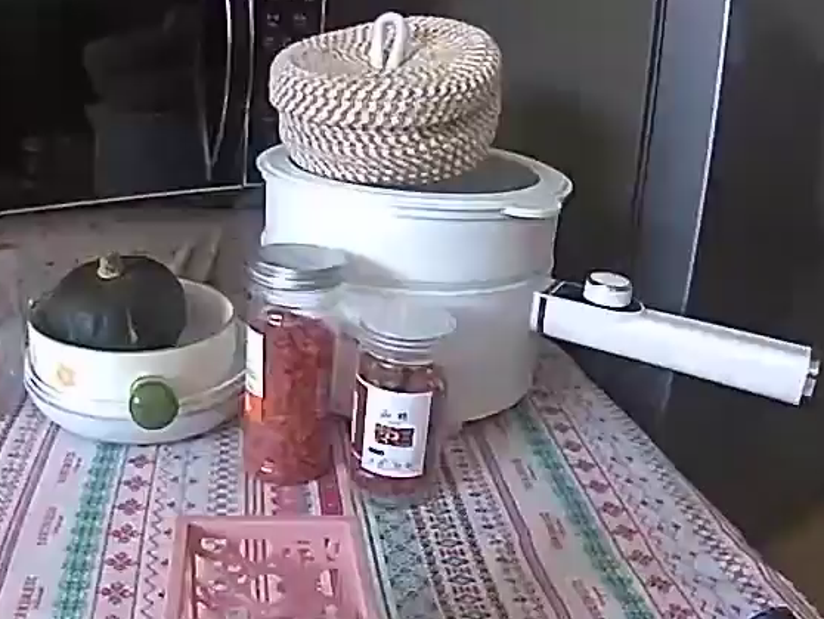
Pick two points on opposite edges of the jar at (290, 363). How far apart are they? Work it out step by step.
Real size ≈ 15.7 cm
Endpoints: (283, 484), (297, 245)
Apparent size = √((297 − 283)² + (484 − 245)²) = 239 px
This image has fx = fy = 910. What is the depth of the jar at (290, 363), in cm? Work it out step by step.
Depth = focal length × real size / apparent size = 910 × 15.7 / 239 = 59.8 cm
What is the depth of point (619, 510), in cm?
59.0
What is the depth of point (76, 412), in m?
0.600
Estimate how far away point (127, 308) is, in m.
0.612
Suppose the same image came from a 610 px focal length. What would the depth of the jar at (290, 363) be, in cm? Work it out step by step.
Depth = focal length × real size / apparent size = 610 × 15.7 / 239 = 40.1 cm
